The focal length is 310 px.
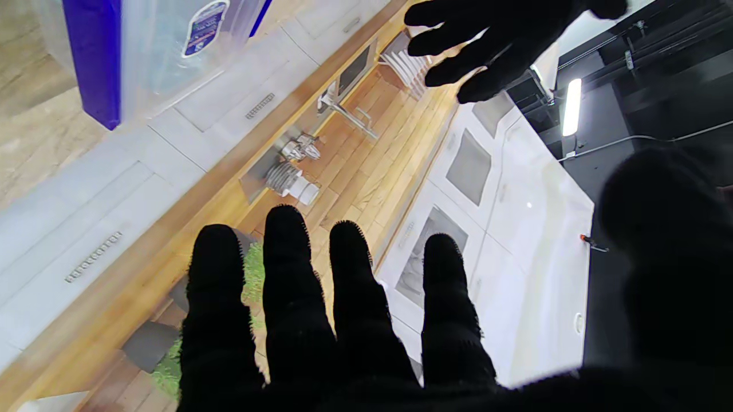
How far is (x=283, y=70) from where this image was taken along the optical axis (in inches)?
25.49

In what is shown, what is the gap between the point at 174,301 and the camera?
44.3cm

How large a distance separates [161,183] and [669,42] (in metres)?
4.261

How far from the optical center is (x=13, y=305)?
353 millimetres

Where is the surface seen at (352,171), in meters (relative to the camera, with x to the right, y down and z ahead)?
(-0.028, -0.069, 0.651)

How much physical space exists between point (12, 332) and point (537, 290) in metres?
1.007

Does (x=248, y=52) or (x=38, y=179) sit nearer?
(x=38, y=179)

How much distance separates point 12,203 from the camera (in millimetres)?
357

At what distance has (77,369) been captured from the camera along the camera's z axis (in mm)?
375

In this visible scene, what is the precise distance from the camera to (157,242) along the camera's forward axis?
45.0cm

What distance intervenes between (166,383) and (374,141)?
22.12 inches

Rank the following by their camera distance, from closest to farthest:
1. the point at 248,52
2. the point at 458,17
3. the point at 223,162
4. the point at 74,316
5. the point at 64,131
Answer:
the point at 458,17
the point at 64,131
the point at 74,316
the point at 223,162
the point at 248,52

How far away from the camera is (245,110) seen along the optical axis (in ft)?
1.890

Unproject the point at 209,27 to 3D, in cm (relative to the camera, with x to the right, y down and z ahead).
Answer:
(-11.3, -12.8, 22.4)

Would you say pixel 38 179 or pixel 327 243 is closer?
pixel 38 179

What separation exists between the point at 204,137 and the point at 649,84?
4.151 metres

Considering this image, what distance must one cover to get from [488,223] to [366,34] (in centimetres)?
59.5

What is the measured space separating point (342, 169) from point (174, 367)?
0.423 m

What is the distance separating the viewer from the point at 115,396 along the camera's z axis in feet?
1.263

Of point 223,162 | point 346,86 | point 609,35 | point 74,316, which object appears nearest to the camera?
point 74,316

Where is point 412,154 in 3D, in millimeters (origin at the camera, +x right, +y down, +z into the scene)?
(112, -122, 754)

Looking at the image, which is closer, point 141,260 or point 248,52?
point 141,260

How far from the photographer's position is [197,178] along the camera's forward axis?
0.497 metres
